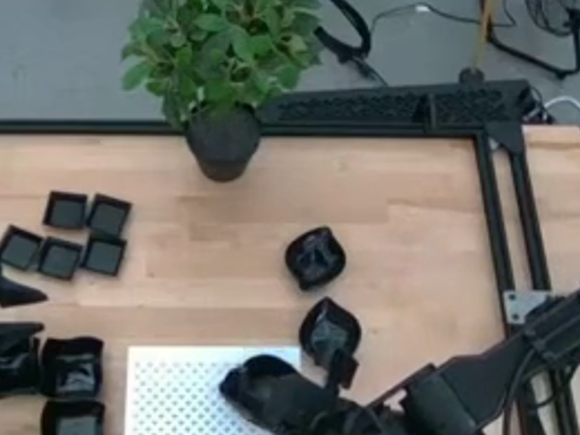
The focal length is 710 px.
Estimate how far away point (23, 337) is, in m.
0.851
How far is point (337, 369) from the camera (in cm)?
75.3
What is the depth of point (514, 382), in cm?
60.7
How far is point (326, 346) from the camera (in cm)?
75.3
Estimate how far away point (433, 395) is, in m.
0.607
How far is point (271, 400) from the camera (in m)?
0.690
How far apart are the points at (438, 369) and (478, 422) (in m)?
0.056
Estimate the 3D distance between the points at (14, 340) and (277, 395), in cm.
34.2
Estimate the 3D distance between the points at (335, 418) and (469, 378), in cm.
14.1
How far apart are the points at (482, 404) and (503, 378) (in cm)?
3.0
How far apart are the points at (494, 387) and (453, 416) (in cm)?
4.4
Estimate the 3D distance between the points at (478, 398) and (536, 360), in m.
0.062
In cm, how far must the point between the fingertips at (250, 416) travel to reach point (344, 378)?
11.7
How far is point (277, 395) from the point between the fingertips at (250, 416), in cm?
12.7
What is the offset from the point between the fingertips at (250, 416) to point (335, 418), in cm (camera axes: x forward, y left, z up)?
-10.8, -7.6, 2.6
